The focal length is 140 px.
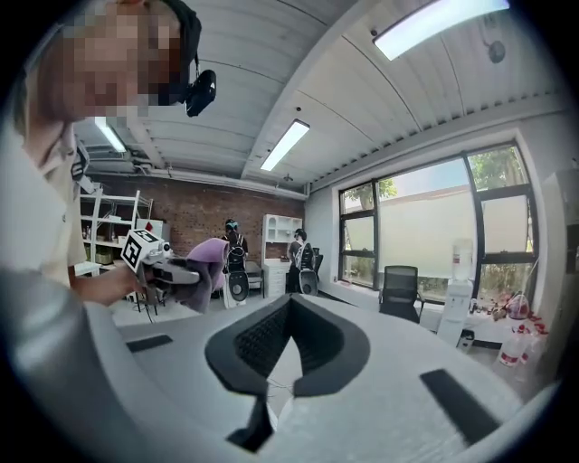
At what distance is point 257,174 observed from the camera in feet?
10.825

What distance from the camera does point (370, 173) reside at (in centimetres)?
231.1

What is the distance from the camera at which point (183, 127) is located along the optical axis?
58.77 inches

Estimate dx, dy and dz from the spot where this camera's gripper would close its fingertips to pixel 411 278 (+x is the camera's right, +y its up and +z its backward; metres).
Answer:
(1.698, -0.671, -1.369)

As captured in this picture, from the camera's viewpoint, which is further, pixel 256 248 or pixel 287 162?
pixel 256 248

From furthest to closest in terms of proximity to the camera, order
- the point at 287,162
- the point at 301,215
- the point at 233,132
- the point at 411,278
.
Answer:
the point at 301,215 > the point at 287,162 > the point at 233,132 > the point at 411,278

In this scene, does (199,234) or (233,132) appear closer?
(233,132)

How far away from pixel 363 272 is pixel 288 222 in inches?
86.18

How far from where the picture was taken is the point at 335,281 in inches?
119.06

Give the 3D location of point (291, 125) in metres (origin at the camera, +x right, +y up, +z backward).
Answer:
(0.008, 1.152, -1.314)

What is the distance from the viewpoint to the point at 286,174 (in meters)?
3.323

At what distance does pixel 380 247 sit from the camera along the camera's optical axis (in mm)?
2369

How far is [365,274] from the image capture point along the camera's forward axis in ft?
8.520

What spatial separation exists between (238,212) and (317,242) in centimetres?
217.8

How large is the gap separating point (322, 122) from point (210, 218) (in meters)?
2.949

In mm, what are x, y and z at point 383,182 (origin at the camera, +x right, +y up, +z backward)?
(1879, 928, -2387)

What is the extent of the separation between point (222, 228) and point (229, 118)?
7.532 feet

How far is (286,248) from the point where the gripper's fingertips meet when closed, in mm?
3701

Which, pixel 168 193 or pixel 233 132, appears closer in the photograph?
pixel 233 132

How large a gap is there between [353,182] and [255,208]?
2.467 meters

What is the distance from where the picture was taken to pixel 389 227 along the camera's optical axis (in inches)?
88.18

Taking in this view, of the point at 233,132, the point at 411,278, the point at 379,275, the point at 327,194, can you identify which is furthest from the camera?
the point at 327,194

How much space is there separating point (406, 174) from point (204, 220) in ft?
14.098

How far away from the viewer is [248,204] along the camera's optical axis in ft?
11.069

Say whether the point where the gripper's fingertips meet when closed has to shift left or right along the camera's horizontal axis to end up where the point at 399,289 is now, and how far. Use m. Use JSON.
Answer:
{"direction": "right", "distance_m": 1.533}

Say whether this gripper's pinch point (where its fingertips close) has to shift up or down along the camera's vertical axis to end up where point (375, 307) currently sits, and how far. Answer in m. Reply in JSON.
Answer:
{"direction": "down", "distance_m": 1.341}

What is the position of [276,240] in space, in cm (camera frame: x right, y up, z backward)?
(-36.6, -33.4, -336.5)
